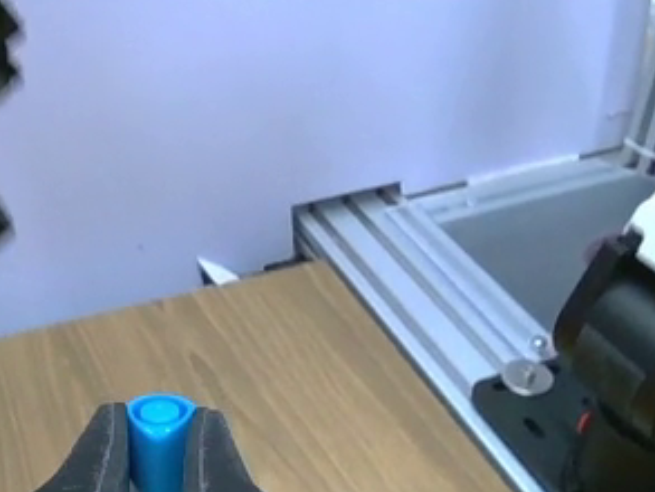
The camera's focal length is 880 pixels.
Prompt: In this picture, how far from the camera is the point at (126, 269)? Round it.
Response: 64 centimeters, roughly.

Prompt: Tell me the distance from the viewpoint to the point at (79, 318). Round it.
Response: Around 57 centimeters.

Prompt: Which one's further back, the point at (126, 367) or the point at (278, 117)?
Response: The farther one is the point at (278, 117).

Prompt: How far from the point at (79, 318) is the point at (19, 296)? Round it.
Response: Roughly 6 centimeters in a straight line.

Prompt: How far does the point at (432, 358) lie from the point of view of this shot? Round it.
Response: Roughly 56 centimeters.

